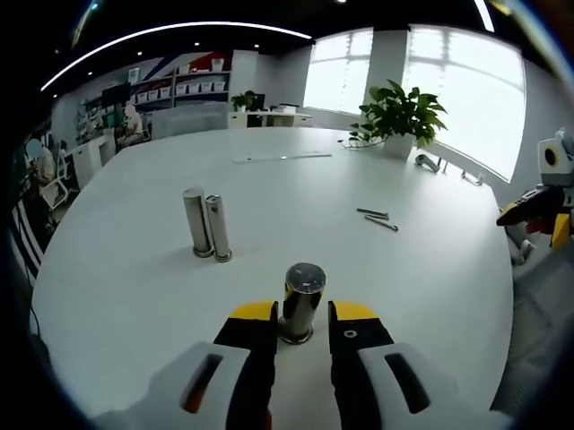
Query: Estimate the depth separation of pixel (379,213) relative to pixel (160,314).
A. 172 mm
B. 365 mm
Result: A
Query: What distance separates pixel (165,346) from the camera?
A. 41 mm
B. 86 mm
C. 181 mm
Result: B
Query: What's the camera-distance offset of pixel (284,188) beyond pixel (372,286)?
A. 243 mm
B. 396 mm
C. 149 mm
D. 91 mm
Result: C
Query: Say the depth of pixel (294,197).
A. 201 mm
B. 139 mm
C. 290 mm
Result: C
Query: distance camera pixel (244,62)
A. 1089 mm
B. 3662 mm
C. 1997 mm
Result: B
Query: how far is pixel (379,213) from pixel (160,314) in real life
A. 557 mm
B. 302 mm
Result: B
